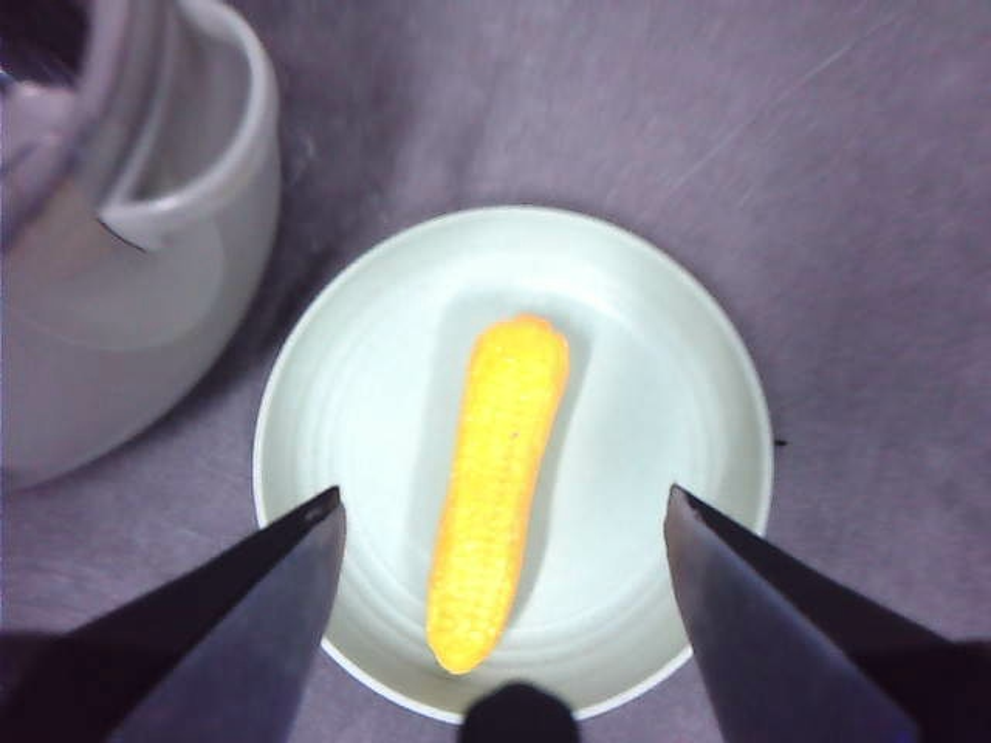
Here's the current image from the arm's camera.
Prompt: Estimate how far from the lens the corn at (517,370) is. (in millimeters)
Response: Depth: 263mm.

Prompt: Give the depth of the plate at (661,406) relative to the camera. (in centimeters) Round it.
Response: Maybe 29cm.

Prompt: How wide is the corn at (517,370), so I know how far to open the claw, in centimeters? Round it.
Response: Maybe 3cm.

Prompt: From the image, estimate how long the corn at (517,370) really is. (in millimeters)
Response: 134mm.

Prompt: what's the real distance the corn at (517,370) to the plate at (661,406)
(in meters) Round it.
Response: ~0.07m

